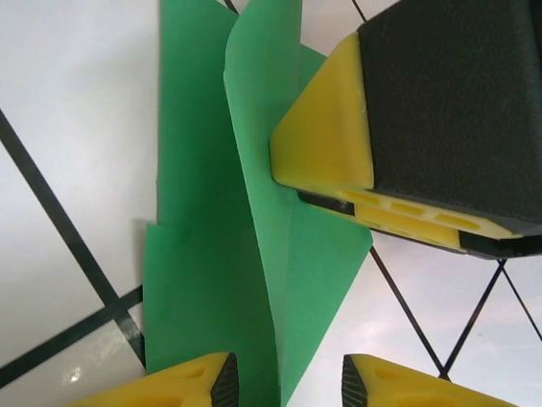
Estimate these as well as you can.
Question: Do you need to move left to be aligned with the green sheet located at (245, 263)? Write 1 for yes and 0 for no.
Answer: 1

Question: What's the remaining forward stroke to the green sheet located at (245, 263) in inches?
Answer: Approximately 1.5 in.

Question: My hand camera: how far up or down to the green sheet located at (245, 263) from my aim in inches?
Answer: A correction of 0.3 in up.

